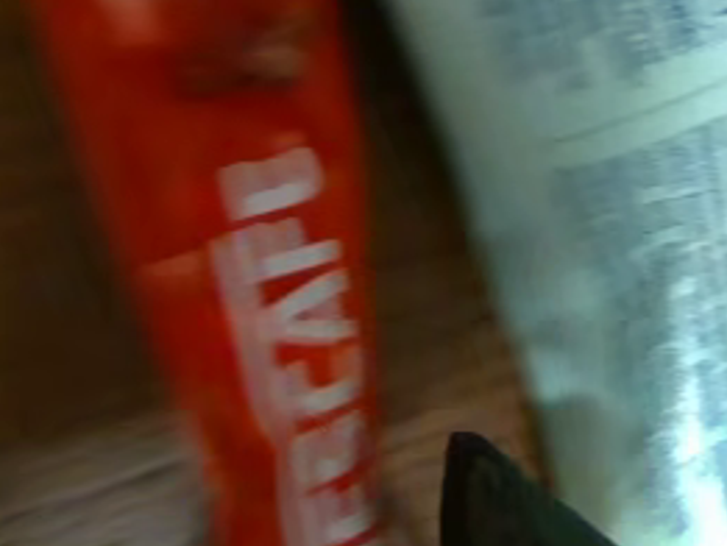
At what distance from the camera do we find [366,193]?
0.338 feet

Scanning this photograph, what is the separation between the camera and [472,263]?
0.360 ft

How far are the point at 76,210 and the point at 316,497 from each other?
0.038m

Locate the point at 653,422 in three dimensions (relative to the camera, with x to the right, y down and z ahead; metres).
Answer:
(0.029, 0.015, 0.102)

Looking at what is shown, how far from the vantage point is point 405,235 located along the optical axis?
10.6 cm

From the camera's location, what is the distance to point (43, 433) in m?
0.097

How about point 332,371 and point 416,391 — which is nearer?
point 332,371

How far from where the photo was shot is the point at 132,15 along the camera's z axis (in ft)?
0.254

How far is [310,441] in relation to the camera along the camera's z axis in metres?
0.088

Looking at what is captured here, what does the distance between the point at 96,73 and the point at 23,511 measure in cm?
5.1

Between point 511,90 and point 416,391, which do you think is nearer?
point 511,90

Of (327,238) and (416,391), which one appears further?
(416,391)

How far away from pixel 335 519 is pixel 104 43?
50mm

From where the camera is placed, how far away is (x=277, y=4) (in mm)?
81

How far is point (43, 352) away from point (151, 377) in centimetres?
1.2

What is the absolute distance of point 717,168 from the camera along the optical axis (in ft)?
0.322

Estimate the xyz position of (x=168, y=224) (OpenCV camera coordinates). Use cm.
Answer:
(-1.8, -0.5, 8.2)

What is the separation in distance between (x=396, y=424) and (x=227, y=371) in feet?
0.105

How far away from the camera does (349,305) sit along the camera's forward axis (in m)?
0.089

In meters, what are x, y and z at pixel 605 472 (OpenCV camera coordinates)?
(0.025, 0.021, 0.105)
